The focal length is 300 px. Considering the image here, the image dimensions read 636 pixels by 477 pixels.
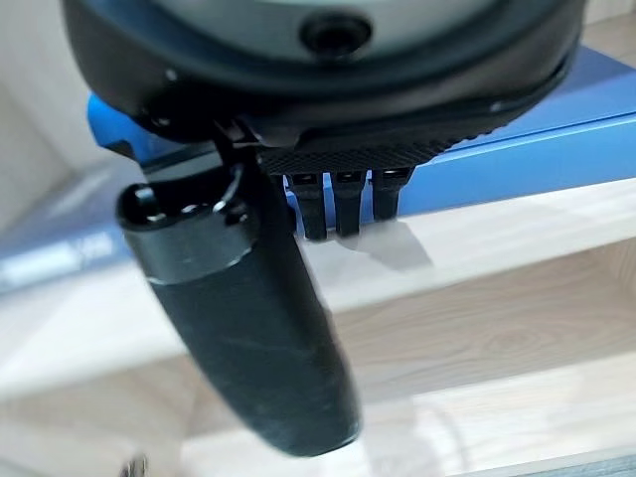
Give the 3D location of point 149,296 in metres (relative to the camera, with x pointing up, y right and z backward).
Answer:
(-0.028, -0.097, -0.174)

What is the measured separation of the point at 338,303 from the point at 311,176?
5.9 cm

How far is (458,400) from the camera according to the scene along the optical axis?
1.317ft

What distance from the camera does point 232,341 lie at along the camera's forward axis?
0.228 ft

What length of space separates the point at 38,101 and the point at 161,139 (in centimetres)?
49.3

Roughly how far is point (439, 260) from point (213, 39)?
0.443ft

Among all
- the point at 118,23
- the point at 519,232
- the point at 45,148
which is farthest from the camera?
the point at 45,148

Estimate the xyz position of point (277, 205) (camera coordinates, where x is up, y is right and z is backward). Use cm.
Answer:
(1.0, -0.9, -6.9)

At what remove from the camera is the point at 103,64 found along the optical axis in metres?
0.047

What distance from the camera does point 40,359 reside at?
0.166m

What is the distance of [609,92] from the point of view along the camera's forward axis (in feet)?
0.509

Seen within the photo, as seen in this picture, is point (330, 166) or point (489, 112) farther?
point (330, 166)

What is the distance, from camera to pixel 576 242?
0.483 feet

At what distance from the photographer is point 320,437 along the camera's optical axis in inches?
3.74

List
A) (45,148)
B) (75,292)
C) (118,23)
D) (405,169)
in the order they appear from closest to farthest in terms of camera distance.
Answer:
(118,23) < (405,169) < (75,292) < (45,148)

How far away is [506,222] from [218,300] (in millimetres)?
155

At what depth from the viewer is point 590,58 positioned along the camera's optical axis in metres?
0.191

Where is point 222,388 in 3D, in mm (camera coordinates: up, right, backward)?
(-36, -25, -78)

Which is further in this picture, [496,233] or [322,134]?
[496,233]

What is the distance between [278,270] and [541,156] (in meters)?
0.163

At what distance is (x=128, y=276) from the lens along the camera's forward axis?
0.184 meters

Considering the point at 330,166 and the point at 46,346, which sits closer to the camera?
the point at 330,166

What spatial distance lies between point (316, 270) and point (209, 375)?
0.075 metres
